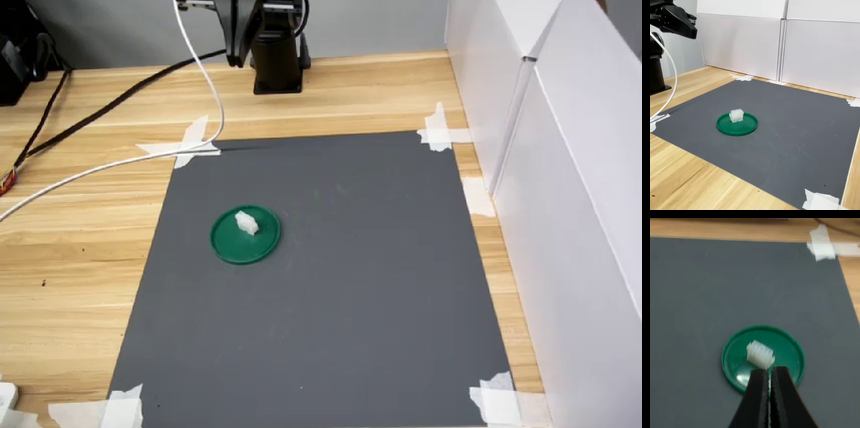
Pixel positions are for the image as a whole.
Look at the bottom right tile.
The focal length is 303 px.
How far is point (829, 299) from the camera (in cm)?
38.6
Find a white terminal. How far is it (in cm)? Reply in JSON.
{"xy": [759, 354], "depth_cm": 30.7}
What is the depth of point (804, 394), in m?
0.30
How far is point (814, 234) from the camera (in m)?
0.48
